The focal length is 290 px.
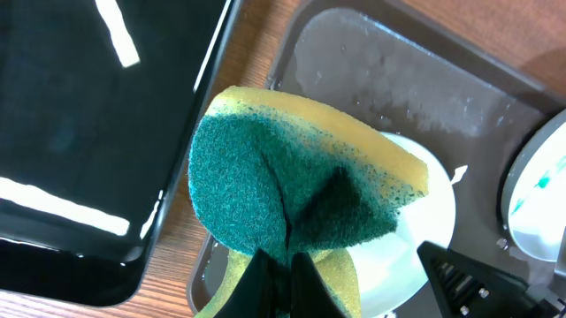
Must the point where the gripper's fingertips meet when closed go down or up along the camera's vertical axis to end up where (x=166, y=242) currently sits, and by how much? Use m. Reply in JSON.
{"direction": "down", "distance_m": 0.034}

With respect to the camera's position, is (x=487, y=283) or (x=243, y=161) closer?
(x=243, y=161)

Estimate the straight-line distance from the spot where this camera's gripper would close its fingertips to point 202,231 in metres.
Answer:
0.16

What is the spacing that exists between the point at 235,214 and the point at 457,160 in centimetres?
23.9

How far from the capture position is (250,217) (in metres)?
0.09

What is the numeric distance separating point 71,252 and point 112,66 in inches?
5.75

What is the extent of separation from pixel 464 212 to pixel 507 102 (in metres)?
0.11

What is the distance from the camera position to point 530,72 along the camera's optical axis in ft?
0.81

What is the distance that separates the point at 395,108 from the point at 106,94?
21.5cm

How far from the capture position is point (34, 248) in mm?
212

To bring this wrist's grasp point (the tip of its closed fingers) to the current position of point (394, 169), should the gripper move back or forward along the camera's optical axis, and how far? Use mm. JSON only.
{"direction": "back", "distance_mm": 20}

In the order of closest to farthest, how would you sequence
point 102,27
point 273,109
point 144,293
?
point 273,109 < point 102,27 < point 144,293

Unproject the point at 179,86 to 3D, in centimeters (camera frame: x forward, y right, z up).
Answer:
(19.9, -7.3, 5.1)

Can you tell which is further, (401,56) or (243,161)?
(401,56)

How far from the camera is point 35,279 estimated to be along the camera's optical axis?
195 mm

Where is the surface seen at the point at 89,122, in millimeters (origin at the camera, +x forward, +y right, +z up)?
(195, -134, 26)

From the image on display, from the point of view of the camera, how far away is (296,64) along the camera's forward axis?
210mm

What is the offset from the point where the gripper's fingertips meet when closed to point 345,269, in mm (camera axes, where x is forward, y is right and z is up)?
(22, 26, -11)

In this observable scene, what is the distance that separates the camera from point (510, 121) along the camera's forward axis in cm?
25.7

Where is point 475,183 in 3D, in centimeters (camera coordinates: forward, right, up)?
(27.1, 18.1, -2.2)

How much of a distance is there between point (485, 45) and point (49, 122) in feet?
1.09

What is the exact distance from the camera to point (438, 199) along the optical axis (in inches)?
9.90

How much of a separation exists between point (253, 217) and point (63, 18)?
185 millimetres

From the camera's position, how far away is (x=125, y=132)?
0.20 meters

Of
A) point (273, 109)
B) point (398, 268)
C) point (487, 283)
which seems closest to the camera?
point (273, 109)

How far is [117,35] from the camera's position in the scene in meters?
0.18

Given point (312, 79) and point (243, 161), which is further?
point (312, 79)
